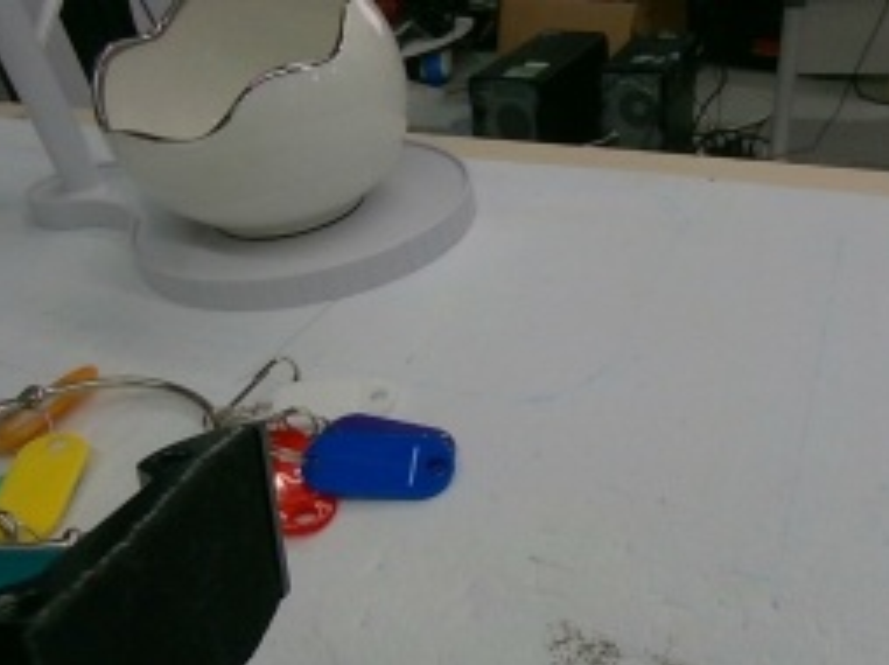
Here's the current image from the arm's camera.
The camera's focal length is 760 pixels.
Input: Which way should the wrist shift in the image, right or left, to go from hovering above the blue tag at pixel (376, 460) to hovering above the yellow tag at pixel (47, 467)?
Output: Left.
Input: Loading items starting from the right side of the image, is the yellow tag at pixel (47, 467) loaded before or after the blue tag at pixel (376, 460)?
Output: After.
